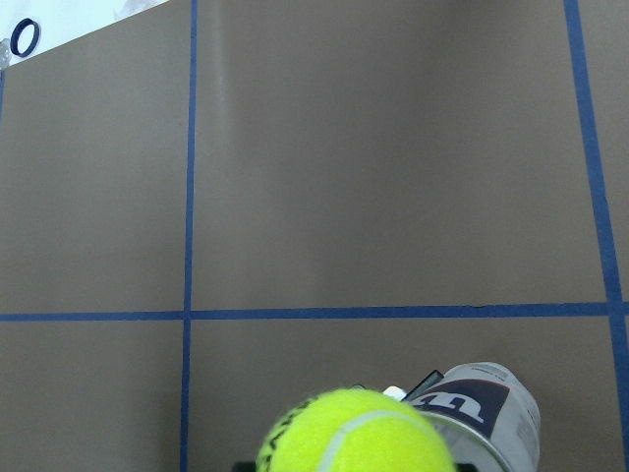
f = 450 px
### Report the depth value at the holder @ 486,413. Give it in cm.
20.1 cm

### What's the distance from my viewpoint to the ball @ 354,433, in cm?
12.5 cm

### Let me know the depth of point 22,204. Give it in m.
0.663 m

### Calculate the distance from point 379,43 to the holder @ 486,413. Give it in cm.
35.9 cm

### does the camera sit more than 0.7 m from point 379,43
no

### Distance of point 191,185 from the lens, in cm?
52.4 cm

